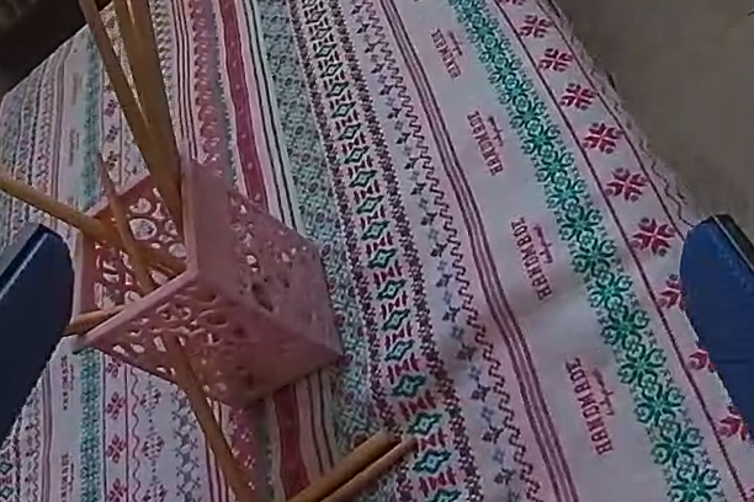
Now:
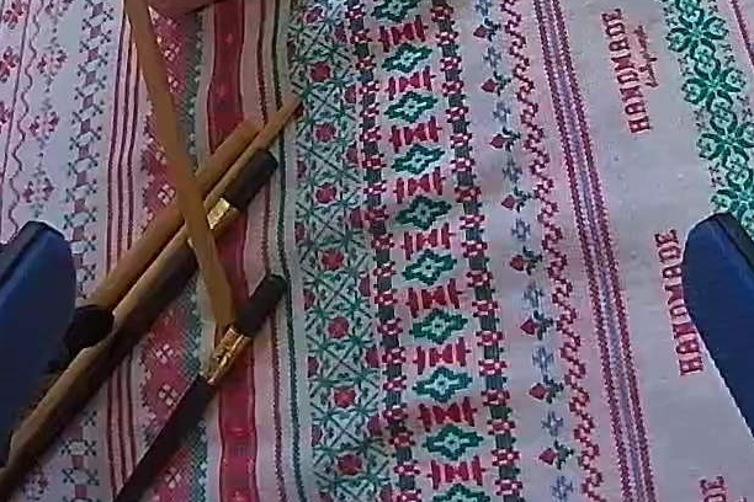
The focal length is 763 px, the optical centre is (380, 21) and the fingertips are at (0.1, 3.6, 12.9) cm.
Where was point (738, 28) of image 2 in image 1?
[674, 353]
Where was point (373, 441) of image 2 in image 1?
out of view
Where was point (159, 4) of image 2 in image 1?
[229, 400]
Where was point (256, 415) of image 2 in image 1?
out of view
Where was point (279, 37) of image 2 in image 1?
[325, 417]
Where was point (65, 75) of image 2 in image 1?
[166, 457]
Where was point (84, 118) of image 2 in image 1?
[186, 490]
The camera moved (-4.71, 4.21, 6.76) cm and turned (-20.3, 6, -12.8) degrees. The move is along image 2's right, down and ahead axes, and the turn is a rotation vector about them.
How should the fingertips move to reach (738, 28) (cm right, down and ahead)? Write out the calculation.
In image 1: (674, 353)
Lens distortion: large, but it has little effect on this depth
Corrected for the turn = (674, 353) rotated by (20.3, -6, 12.8) degrees = (521, 101)
Parallax in x = 521 − 738 = -217 px
Pixels from centre = 521 − 380 = 141 px
Depth = (focal length × move right − pixels from centre × move ahead) ÷ parallax = (763 × (-4.71) − 141 × 6.76) ÷ (-217) = (-3593.73 − 953.16) ÷ (-217) = -4546.89 ÷ (-217) = 21.0 cm
Right of the camera ≈ 10.8 cm
Down from the camera ≈ 0.2 cm
From the fingertips = (right, down, depth) − fingertips = (10.8, 0.2, 21.0) − (0.1, 3.6, 12.9) = (10.7, -3.4, 8.1) cm
Would the fingertips close on that exact spot? no
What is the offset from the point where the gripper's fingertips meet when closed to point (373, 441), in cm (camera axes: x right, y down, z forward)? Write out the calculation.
In image 1: out of view, so can't triangulate
Estimated depth ≈ 19.3 cm
Right of the camera ≈ -0.2 cm
Down from the camera ≈ 12.0 cm
From the fingertips = (right, down, depth) − fingertips = (-0.2, 12.0, 19.3) − (0.1, 3.6, 12.9) = (-0.3, 8.4, 6.4) cm
Would the fingertips close on that exact spot? no
